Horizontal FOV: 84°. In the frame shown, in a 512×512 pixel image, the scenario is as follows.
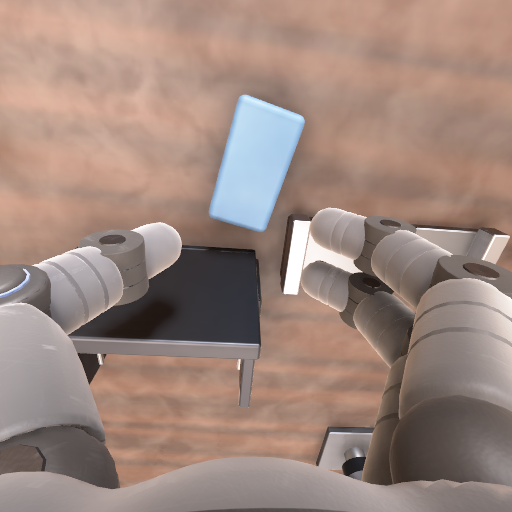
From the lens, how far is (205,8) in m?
0.181

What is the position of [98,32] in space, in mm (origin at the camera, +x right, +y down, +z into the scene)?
(-103, -146, 185)

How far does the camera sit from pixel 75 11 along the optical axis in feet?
0.591

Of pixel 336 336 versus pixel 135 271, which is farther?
pixel 336 336

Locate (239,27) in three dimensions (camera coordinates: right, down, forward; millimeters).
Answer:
(-11, -150, 186)

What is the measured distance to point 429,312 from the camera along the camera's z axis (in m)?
0.075

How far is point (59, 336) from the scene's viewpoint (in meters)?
0.073

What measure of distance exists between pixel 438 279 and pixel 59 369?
4.14 inches

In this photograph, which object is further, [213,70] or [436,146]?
[436,146]

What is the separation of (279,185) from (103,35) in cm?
15.1

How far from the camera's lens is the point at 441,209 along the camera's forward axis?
248 mm

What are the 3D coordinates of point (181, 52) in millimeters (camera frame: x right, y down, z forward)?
(-50, -137, 191)

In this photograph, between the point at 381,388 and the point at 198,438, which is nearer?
the point at 381,388

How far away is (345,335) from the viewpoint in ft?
1.025

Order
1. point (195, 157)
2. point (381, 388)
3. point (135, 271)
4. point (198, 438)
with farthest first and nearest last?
point (198, 438), point (381, 388), point (195, 157), point (135, 271)

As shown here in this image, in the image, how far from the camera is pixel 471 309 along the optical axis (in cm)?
6.7

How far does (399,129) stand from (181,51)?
0.548 feet

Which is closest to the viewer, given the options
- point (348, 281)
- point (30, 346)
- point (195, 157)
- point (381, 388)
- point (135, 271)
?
point (30, 346)

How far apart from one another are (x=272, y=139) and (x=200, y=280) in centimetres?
11.1

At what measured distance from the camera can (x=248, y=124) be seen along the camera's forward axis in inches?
7.52

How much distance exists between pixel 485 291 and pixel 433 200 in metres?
0.201

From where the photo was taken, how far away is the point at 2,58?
190mm

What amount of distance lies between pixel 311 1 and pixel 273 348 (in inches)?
11.79
